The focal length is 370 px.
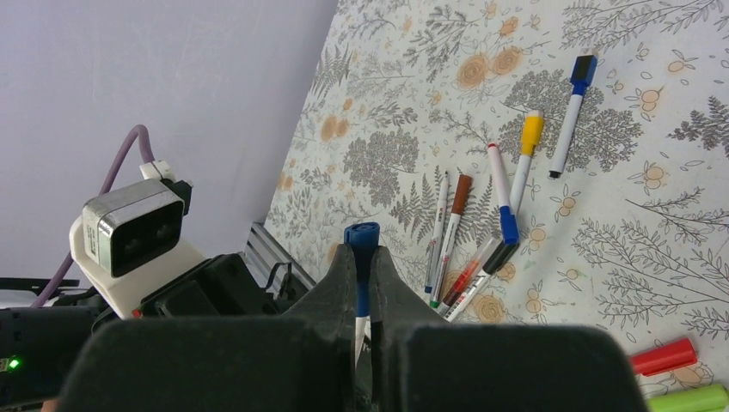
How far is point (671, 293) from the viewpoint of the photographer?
0.245 meters

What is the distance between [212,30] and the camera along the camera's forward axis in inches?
24.60

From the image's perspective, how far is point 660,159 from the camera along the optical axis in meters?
0.264

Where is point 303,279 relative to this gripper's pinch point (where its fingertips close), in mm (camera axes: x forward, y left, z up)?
(441, 100, -92)

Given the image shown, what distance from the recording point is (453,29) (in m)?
0.444

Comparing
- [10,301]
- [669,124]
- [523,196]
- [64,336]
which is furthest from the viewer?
[10,301]

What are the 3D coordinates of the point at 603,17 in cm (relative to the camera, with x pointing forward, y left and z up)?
(31.2, -19.9, 16.3)

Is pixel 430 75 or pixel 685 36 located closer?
pixel 685 36

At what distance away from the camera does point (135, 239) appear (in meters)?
0.192

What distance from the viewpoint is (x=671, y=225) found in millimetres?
252

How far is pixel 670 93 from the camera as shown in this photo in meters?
0.266

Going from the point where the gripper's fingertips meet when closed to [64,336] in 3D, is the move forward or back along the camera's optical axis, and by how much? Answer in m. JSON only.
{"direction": "forward", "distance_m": 0.071}

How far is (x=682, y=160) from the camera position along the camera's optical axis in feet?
0.835

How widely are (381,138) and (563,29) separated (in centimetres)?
24.5

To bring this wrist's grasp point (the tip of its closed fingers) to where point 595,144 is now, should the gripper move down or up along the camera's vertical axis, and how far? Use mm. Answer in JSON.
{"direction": "up", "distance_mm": 71}

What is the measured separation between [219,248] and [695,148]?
0.746 metres

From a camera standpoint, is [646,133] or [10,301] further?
[10,301]

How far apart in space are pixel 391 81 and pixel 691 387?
17.35 inches

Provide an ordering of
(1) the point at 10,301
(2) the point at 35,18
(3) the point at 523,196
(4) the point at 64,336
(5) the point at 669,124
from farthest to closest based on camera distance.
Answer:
1. (2) the point at 35,18
2. (1) the point at 10,301
3. (3) the point at 523,196
4. (5) the point at 669,124
5. (4) the point at 64,336

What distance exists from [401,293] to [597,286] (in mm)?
250

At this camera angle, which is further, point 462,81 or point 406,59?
point 406,59

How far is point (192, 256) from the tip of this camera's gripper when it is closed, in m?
0.139

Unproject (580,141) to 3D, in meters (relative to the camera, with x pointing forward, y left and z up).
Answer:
(0.309, -0.177, 0.058)

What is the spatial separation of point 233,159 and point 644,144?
0.644m

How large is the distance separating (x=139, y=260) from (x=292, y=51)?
60.5 cm

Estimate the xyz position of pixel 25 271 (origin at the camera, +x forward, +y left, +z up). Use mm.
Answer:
(594, 551, -98)

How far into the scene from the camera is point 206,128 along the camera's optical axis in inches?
26.45
